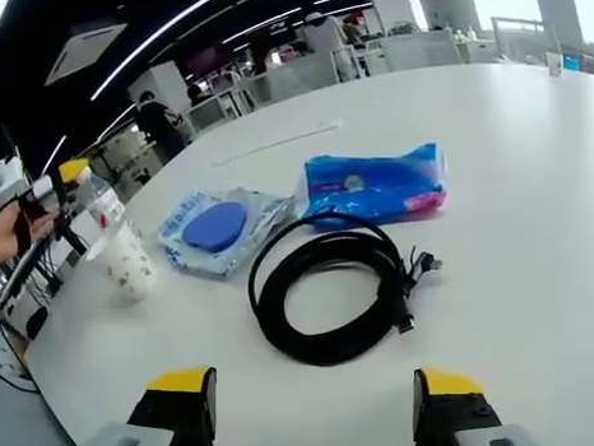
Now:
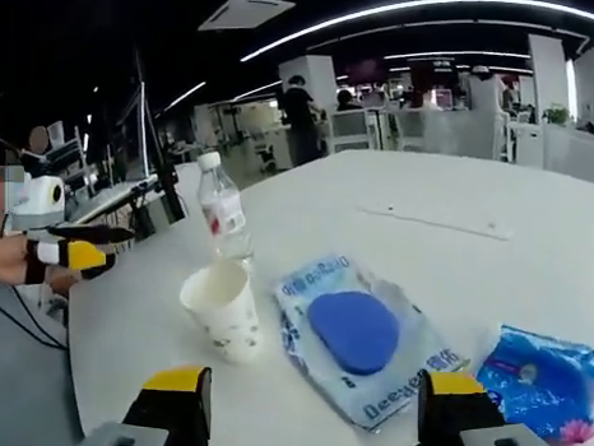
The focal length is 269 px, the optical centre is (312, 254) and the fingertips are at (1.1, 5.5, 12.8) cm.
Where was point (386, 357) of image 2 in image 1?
[239, 229]
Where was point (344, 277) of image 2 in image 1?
[203, 204]
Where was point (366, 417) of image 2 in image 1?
[230, 265]
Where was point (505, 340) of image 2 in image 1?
[312, 165]
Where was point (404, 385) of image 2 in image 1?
[250, 233]
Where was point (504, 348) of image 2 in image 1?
[316, 172]
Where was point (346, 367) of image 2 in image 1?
[213, 250]
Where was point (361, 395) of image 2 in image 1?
[225, 257]
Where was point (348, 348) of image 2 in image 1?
[212, 238]
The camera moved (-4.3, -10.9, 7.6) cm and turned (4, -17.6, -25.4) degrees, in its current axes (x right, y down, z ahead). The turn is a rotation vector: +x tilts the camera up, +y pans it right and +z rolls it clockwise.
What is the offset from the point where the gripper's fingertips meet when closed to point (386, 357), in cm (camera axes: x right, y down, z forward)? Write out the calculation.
Same point in image 1: (239, 229)
Lens distortion: too large to triangulate
Estimated depth ≈ 21.2 cm
Right of the camera ≈ 6.4 cm
Down from the camera ≈ 8.9 cm
From the fingertips = (right, down, depth) − fingertips = (6.4, 8.9, 21.2) − (1.1, 5.5, 12.8) = (5.3, 3.4, 8.4) cm
Between the fingers? no
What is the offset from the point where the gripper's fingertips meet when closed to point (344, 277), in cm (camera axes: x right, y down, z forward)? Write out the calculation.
Same point in image 1: (203, 204)
Lens distortion: too large to triangulate
Estimated depth ≈ 31.8 cm
Right of the camera = (x − centre x) × depth ÷ focal length = (344 − 312) × 31.8 ÷ 269 = 3.8 cm
Down from the camera = (y − centre y) × depth ÷ focal length = (277 − 254) × 31.8 ÷ 269 = 2.7 cm
From the fingertips = (right, down, depth) − fingertips = (3.8, 2.7, 31.8) − (1.1, 5.5, 12.8) = (2.7, -2.8, 19.0) cm
Between the fingers? no
